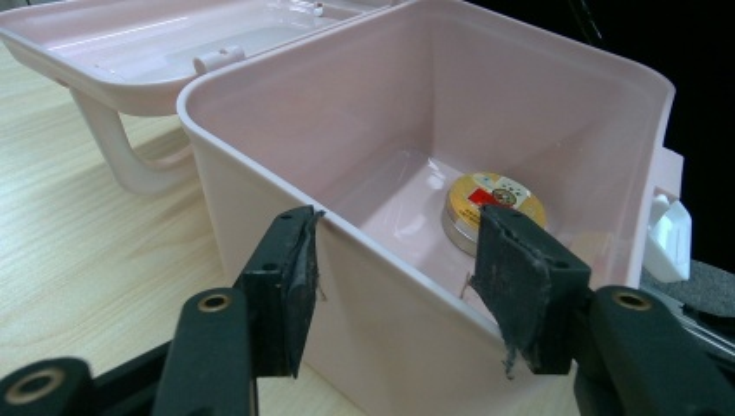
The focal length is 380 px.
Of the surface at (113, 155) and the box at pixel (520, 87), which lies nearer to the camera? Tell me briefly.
The surface at (113, 155) is nearer the lens.

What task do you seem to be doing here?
Reaching into an open box

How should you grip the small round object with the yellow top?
Firmly, by its sides

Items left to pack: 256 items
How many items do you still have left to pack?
There are 256 items left to pack.

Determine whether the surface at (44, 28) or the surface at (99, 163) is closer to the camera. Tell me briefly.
The surface at (44, 28).

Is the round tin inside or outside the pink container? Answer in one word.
Inside

